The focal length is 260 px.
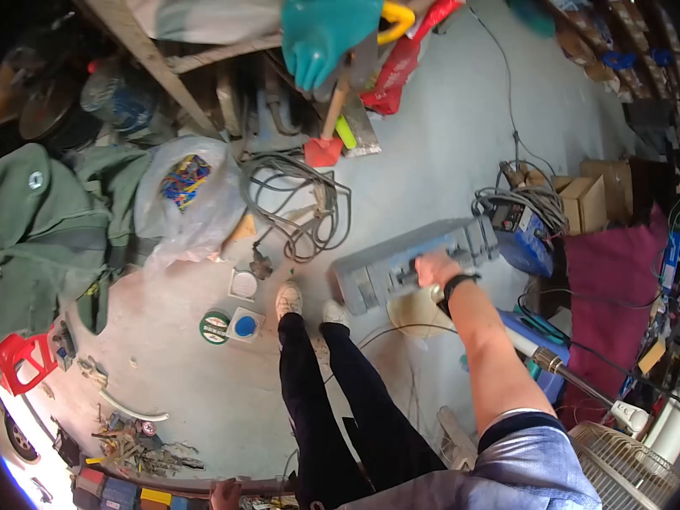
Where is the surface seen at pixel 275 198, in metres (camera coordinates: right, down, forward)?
(-0.202, -0.175, 0.782)

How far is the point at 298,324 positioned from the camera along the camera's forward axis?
31.15 inches

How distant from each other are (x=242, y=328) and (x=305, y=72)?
761 mm

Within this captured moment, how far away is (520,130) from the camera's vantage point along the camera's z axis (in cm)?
97.9

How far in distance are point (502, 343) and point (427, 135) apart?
84.8cm

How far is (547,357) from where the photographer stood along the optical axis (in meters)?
0.442

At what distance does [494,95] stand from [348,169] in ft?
2.869

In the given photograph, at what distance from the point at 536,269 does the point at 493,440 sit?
39.63 inches

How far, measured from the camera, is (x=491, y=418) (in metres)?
0.188

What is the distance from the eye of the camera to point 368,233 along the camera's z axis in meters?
0.891

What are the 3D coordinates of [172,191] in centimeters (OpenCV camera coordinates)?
(-40.8, -15.4, 52.4)

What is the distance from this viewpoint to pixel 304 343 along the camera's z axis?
0.743m

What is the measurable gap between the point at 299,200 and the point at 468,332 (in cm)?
64.7

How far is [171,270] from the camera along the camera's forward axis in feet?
2.404

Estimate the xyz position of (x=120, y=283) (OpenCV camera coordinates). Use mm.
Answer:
(-778, 99, 677)

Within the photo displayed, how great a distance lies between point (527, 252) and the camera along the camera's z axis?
0.838 m

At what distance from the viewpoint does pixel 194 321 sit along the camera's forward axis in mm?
806

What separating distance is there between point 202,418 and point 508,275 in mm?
1620
